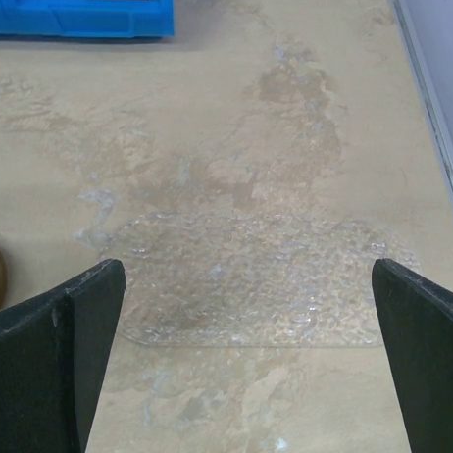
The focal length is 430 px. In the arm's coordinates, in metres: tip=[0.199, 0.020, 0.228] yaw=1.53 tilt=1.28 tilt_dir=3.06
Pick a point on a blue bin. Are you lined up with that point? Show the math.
Blue bin: at (43, 9)
Spot straight below the gripper: (215, 342)
Offset right in the picture ≈ -0.169 m
Offset up in the picture ≈ 0.285 m
Picture right, in the arm's axes = (cos(yaw), sin(yaw)) = (cos(1.53), sin(1.53)) = (0.041, 0.999)
Picture up, in the arm's axes = (-sin(yaw), cos(yaw)) = (-0.999, 0.041)
Move = offset right × picture right + offset up × picture up = -0.169 × (0.041, 0.999) + 0.285 × (-0.999, 0.041) = (-0.292, -0.157) m
New position = tip + move = (0.199, 0.020) + (-0.292, -0.157) = (-0.093, -0.137) m
Length of the move = √((-0.292)² + (-0.157)²) = 0.332 m
Lined up (within 0.02 m)? 0.332 ≥ 0.02, so no
